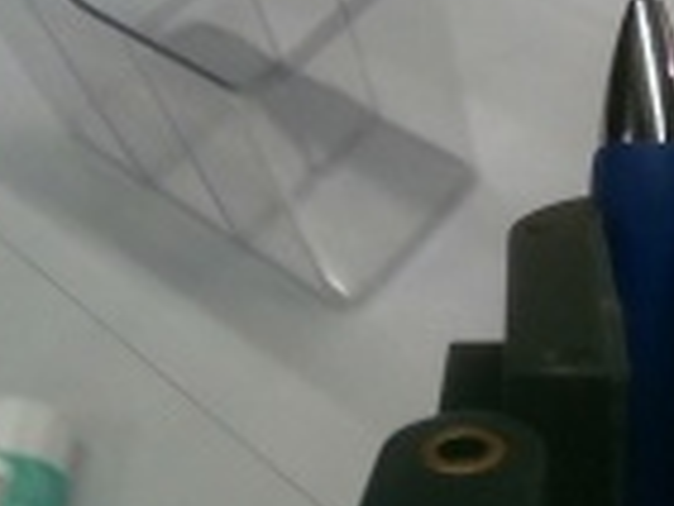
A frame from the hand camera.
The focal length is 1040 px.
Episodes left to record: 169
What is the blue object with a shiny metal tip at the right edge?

A pen

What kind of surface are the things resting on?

They are on a plain, whitish-grey surface with a thin dark line across it.

Find the real distance, not the image one, between the spot at column 88, row 489 and the blue pen @ column 647, row 169. Report lengths in centimeters. Tell me briefly.

It comes to 21.1 cm.

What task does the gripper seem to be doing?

It seems to be moving a pen, perhaps to put it in the clear plastic container.

How much distance separates the camera from the spot at column 293, row 317? Report lengths in centimeters. Tell me briefly.

28.8 cm from the camera.

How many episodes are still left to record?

There are 169 episodes left to record.

Tell me how far into the scene the blue pen @ column 647, row 169 sits, measured from the camera. Report lengths in centimeters. Tell me briefly.

9.4 cm from the camera.

Which of the spot at column 360, row 217 or the spot at column 595, row 59 is the shorter distance from the camera? Tell me briefly.

Pretty sure it's the spot at column 360, row 217.

